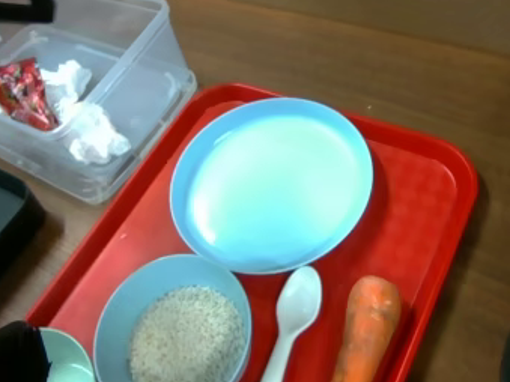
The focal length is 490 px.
Of the red tray at (400, 244) and the pale blue-white bowl at (273, 170), which lies nearer to the camera?
The red tray is in front.
Say the depth of the carrot at (373, 307).
That's 0.338 meters.
How far are the pale blue-white bowl at (273, 170) and the red tray at (400, 244) from each other?
Estimated: 0.136 meters.
